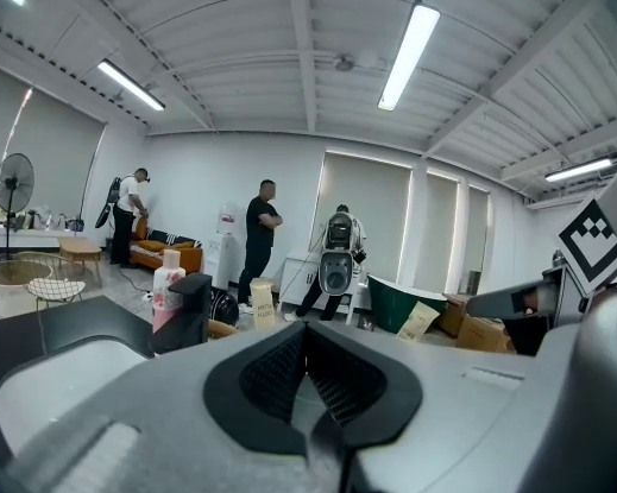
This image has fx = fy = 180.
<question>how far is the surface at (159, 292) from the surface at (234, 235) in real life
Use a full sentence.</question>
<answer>The real-world distance between the surface at (234, 235) and the surface at (159, 292) is approximately 2.77 m.</answer>
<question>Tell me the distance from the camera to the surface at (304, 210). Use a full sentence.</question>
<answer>From the viewpoint of this photo, the surface at (304, 210) is 2.93 m away.</answer>
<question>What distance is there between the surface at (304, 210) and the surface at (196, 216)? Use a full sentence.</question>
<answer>The surface at (304, 210) and the surface at (196, 216) are 2.04 m apart.</answer>
